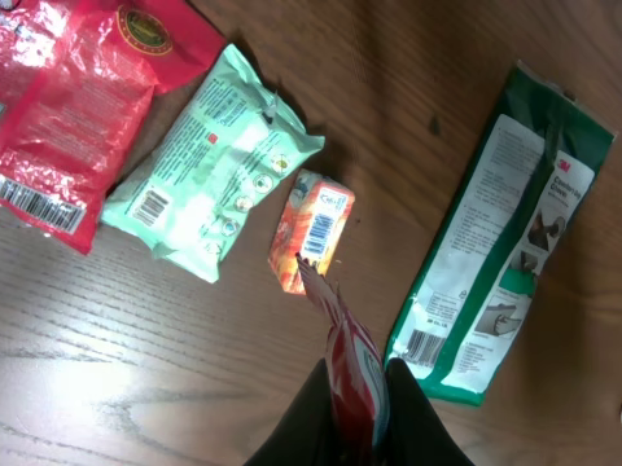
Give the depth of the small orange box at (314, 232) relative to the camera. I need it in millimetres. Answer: Looks like 263 millimetres.
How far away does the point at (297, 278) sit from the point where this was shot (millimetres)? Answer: About 271 millimetres from the camera.
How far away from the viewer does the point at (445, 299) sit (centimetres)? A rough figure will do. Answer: Close to 36 centimetres.
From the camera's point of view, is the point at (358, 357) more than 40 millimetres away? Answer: yes
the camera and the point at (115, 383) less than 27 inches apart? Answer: yes
